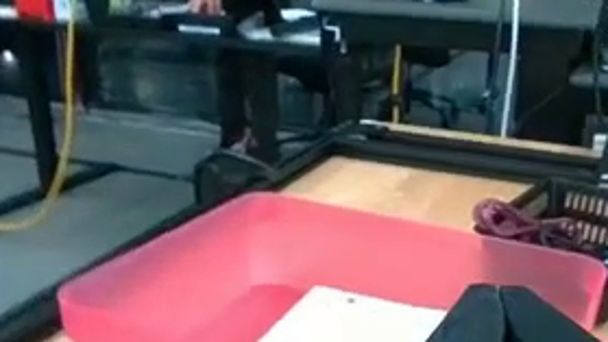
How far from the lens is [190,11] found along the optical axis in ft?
7.724

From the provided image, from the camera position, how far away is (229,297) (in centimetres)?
49.3

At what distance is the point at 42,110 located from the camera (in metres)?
3.077

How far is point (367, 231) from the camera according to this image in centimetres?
47.6

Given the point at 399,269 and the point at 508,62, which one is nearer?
the point at 399,269

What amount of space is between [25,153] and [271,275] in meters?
3.563

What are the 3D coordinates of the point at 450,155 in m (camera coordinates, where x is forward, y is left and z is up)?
(0.791, -0.167, 0.017)

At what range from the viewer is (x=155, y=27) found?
7.542 feet

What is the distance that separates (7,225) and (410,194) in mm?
2534

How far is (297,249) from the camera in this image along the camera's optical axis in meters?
0.507

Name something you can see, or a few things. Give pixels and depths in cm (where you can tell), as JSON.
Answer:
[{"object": "purple cord", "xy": [526, 223]}, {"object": "red bin", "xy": [186, 303], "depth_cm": 46.1}]

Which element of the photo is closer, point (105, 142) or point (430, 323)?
point (430, 323)

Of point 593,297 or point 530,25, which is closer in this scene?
point 593,297

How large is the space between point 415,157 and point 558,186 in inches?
9.01

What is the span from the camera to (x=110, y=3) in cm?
248.3

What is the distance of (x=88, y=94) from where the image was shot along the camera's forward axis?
444.7 cm

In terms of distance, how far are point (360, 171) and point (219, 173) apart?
15.8 cm

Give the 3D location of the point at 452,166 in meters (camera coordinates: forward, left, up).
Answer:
(0.773, -0.166, 0.005)
